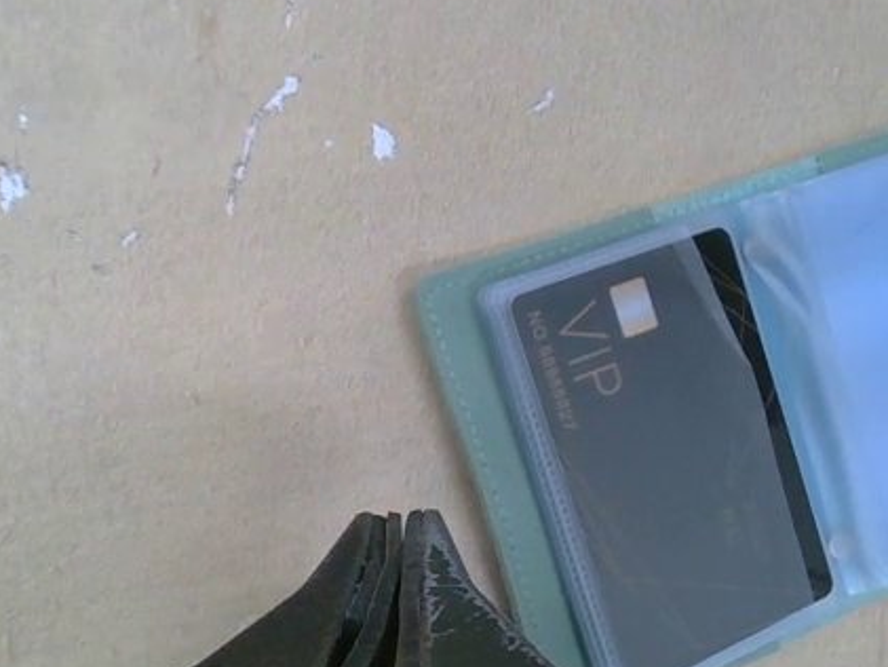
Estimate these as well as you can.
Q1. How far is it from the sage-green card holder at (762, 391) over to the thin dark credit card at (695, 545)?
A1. 37 mm

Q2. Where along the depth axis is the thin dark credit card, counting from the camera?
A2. 195 mm

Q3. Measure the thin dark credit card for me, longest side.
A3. 87 mm

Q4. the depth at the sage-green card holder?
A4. 201 mm

